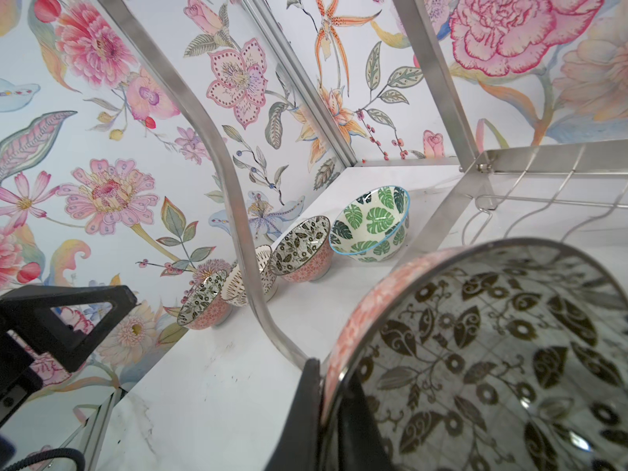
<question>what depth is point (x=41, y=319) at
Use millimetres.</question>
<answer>183mm</answer>
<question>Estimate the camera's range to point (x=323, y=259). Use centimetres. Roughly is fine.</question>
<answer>38cm</answer>
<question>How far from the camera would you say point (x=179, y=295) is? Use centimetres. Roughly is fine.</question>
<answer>62cm</answer>
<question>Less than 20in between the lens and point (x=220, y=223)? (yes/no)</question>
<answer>No</answer>
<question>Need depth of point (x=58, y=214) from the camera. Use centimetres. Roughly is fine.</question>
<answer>51cm</answer>
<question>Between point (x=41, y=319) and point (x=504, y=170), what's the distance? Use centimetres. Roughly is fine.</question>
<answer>40cm</answer>
